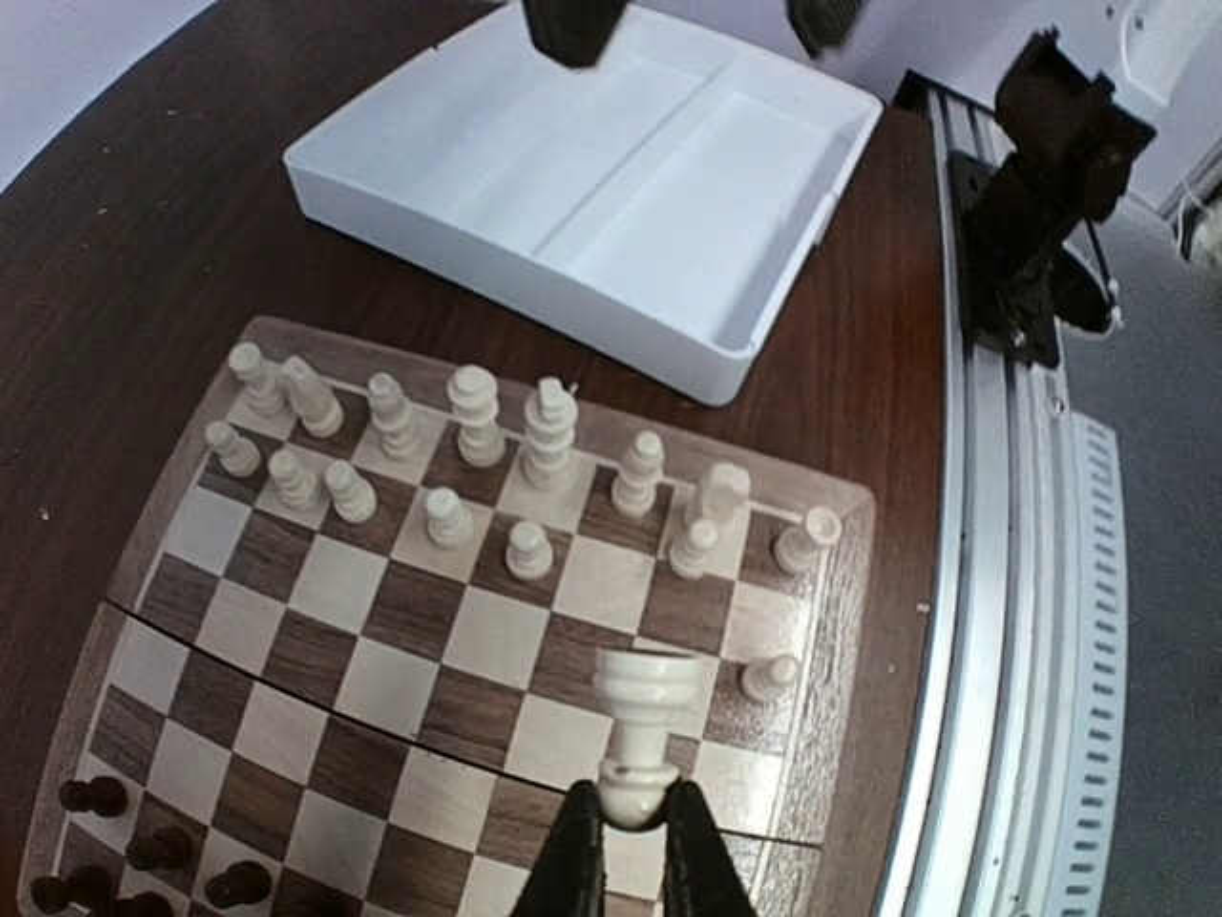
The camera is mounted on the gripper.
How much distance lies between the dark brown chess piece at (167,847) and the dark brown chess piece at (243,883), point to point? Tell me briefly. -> Close to 3.3 centimeters.
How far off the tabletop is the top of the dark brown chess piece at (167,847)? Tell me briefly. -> Its top is 5.2 centimeters up.
